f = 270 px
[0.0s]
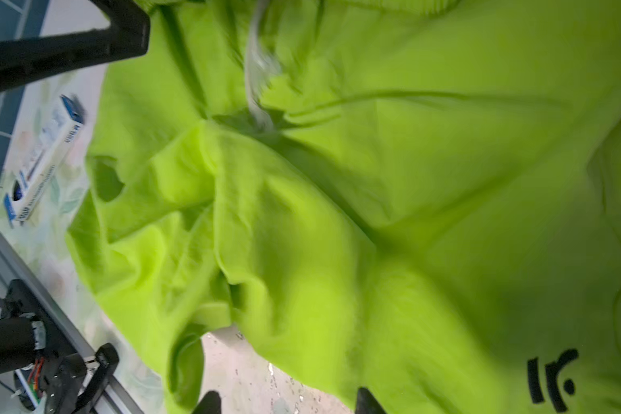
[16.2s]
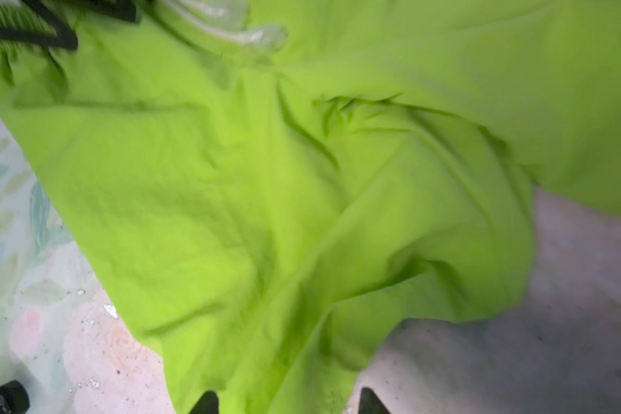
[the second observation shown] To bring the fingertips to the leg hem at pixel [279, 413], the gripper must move 0.0 inches left, 2.0 inches down and 1.1 inches forward.
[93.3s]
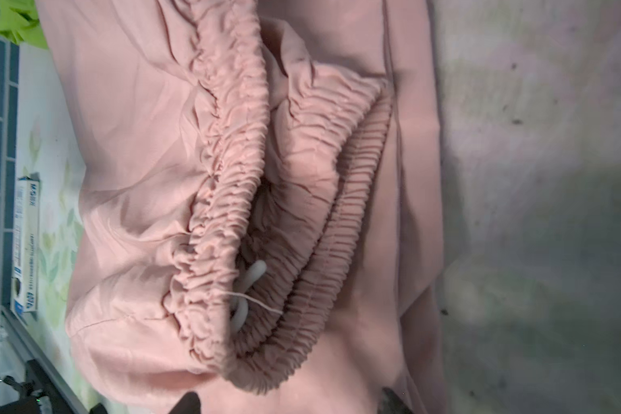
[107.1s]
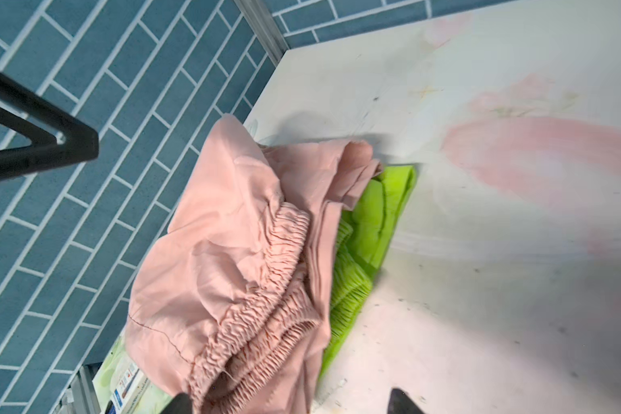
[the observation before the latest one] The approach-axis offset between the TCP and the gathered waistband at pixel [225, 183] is 1.6 inches.
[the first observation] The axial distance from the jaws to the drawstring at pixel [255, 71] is 7.7 inches.
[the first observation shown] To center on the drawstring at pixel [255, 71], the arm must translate left.
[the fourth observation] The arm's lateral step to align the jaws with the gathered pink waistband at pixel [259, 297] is 0.6 inches left.
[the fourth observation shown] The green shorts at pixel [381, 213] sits 9.0 inches from the gripper's fingertips.
